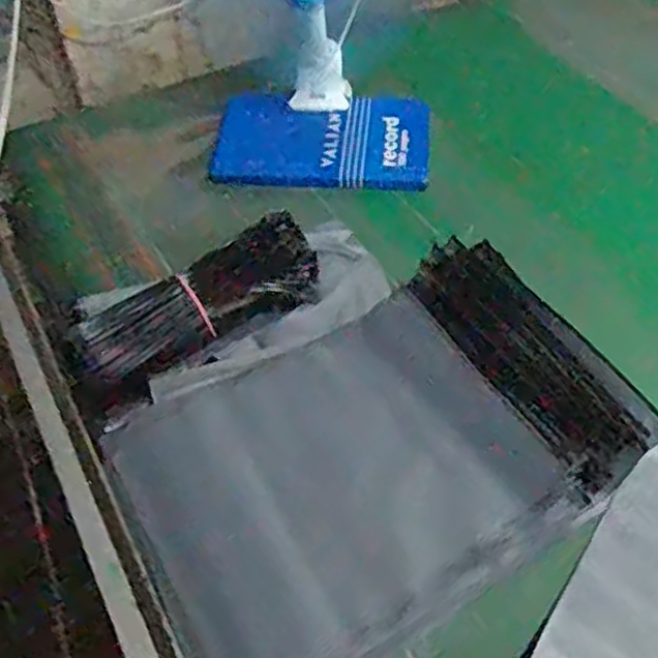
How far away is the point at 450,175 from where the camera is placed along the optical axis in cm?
103.1

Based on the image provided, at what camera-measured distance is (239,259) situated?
0.83 m

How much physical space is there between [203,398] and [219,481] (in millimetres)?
85

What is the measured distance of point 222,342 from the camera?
818 millimetres

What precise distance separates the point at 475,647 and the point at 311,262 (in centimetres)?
42.9

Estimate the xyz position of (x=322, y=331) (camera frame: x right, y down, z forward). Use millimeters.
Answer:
(-7, 2, 817)

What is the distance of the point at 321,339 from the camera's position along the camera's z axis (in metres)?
0.81

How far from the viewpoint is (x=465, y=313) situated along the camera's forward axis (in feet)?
2.56

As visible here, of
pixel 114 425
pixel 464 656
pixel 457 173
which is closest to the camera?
pixel 464 656

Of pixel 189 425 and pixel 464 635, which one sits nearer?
pixel 464 635

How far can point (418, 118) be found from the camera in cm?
106.8

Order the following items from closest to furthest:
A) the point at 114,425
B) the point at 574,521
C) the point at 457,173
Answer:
1. the point at 574,521
2. the point at 114,425
3. the point at 457,173

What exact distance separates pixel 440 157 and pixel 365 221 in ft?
0.46

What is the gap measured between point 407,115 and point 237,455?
57.8 cm

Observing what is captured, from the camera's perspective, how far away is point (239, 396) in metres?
0.78

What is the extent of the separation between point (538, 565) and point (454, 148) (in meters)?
0.60

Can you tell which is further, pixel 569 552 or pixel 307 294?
pixel 307 294

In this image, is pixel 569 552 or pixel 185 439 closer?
pixel 569 552

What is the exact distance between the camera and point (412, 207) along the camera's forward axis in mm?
1017

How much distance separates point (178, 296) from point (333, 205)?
11.24 inches

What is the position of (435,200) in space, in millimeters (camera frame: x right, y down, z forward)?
(145, -177, 1017)

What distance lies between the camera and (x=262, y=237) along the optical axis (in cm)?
84.2

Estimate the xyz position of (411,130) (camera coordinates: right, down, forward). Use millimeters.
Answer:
(119, -288, 1077)
